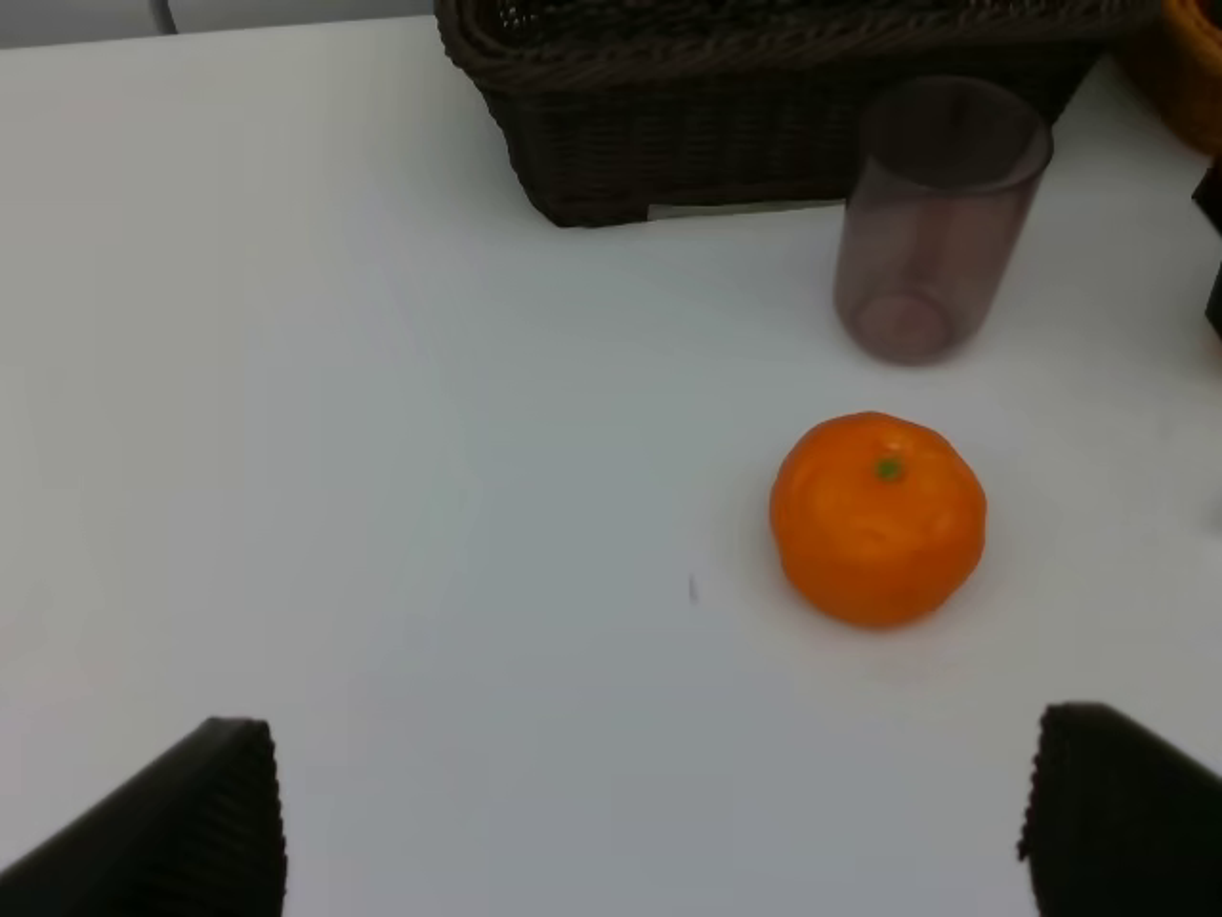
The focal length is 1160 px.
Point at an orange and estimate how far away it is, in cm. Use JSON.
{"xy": [879, 518], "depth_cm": 39.2}
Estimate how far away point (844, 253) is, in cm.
48.3
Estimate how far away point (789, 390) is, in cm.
49.1
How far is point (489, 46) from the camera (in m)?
0.468
